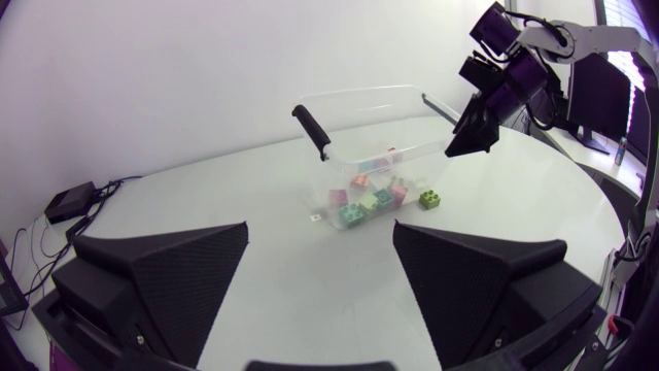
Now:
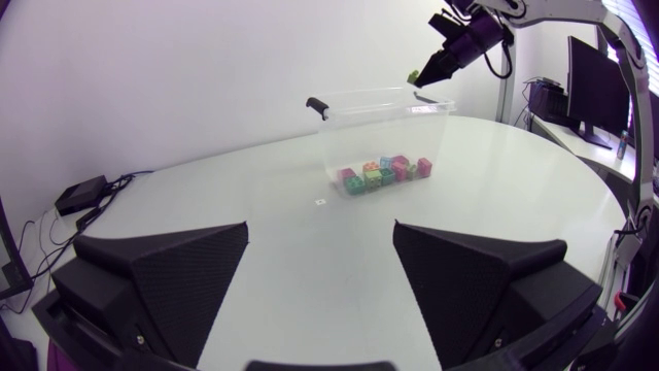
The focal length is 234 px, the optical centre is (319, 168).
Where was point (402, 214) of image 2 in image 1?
hidden
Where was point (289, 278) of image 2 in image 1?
[282, 302]
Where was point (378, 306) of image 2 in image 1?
[372, 331]
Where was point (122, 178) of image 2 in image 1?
[110, 184]
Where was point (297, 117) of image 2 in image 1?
[285, 122]
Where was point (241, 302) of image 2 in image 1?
[234, 327]
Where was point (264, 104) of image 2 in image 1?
[253, 106]
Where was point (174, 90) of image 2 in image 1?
[159, 92]
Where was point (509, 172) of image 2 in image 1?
[507, 180]
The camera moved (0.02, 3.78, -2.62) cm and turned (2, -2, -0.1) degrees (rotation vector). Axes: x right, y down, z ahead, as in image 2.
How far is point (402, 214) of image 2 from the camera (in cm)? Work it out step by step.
Match in image 1: hidden, so can't triangulate
Depth ≈ 40.2 cm
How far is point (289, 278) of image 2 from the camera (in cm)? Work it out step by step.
Match in image 1: (282, 302)
Lens distortion: too large to triangulate
Depth ≈ 30.2 cm
